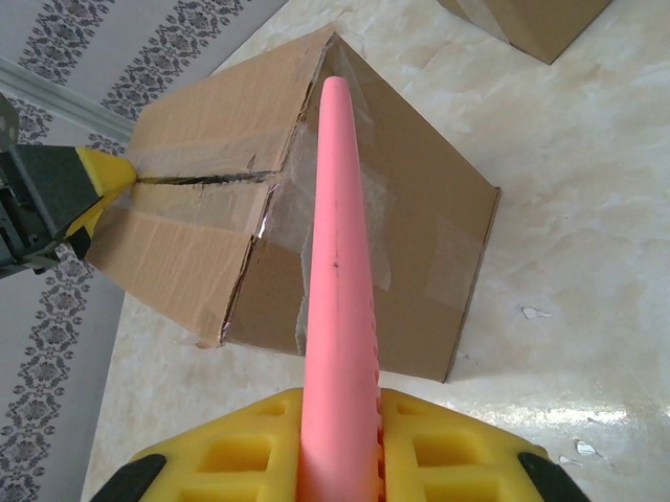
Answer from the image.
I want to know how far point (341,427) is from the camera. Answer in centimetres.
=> 6.5 cm
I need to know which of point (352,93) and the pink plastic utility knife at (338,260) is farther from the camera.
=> point (352,93)
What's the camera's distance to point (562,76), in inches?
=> 10.4 in
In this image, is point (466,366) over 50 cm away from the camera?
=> nope
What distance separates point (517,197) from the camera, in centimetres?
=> 26.4 cm
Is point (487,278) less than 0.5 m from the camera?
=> yep
